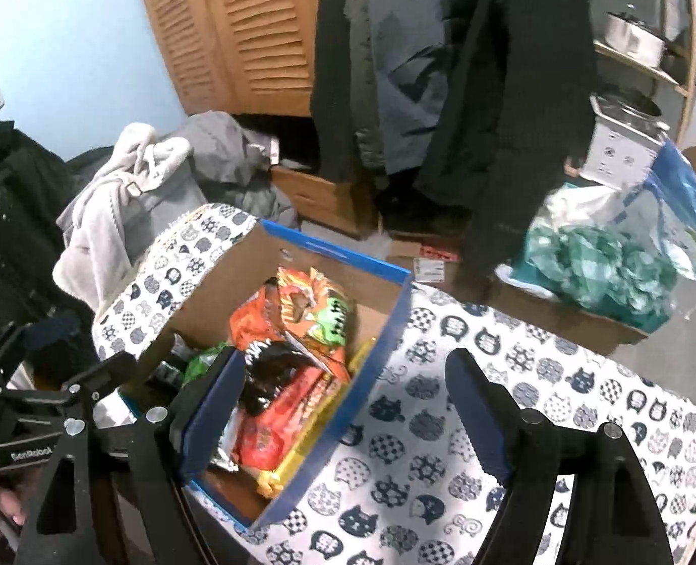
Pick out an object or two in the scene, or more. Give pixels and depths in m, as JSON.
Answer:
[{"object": "packets", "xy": [299, 329], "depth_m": 0.305}, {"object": "cloth", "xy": [460, 476], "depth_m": 0.288}]

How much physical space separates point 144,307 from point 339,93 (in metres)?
0.565

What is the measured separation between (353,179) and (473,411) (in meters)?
0.644

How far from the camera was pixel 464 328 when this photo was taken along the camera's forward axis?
15.23 inches

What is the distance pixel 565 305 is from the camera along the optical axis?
1.462 ft

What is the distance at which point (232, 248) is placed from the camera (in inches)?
15.53

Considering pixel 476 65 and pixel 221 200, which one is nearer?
pixel 476 65

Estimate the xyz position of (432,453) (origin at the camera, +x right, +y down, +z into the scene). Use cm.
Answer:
(9.5, 19.3, 30.4)

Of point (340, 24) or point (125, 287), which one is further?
point (125, 287)

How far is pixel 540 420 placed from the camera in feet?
0.231

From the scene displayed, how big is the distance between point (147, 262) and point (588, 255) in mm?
804

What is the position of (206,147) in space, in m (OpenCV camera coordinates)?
(-0.399, -0.378, 0.752)

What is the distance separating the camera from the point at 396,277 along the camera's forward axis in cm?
34.6

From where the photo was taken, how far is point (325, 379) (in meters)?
0.332

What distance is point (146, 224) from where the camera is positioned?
0.543 meters

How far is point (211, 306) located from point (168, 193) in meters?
0.336

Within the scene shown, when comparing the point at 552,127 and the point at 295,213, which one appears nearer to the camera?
the point at 552,127

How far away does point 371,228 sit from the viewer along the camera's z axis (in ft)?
3.310
